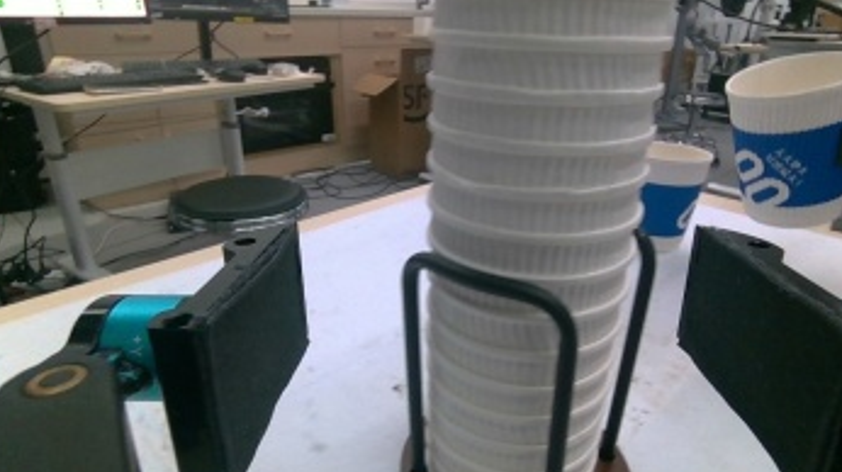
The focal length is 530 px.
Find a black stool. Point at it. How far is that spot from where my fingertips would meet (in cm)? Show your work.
Where the fingertips would meet: at (494, 279), depth ≈ 11.2 cm
Black stool: at (234, 203), depth ≈ 122.1 cm
Forward = object depth - fingertip depth = 122.1 - 11.2 = 110.9 cm
Right of the fingertips ≈ -49.5 cm
Down from the fingertips ≈ -11.1 cm
Total distance = √(forward² + right² + down²) = √(110.9² + (-49.5)² + (-11.1)²) = 122.0 cm
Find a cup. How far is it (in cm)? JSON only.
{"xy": [687, 164], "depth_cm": 45.4}
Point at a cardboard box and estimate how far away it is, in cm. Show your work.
Location: (397, 93)
Edges: (393, 76), (393, 176)
Size in the image = 176 - 76 = 100 px
True size ≈ 50.6 cm
Distance from the camera = focal length × true size / size in the image = 530 × 50.6 / 100 = 268.2 cm
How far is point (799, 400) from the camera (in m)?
0.068
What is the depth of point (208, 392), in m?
0.066
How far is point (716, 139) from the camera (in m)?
3.790
